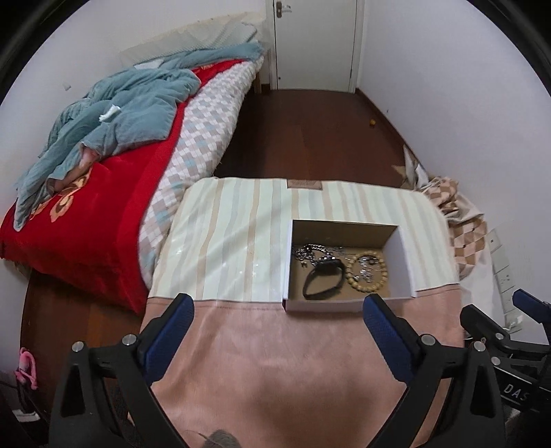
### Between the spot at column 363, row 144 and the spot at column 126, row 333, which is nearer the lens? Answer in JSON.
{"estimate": "spot at column 126, row 333"}

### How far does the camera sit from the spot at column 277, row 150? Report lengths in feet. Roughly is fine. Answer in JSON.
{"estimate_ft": 4}

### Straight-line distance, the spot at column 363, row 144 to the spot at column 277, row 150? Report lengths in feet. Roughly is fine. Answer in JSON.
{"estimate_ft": 2}

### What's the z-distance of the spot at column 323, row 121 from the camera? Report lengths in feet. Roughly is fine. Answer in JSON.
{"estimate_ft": 5}

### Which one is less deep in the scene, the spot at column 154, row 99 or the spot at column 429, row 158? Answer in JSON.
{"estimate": "spot at column 154, row 99"}

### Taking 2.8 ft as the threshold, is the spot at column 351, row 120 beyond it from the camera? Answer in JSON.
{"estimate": true}

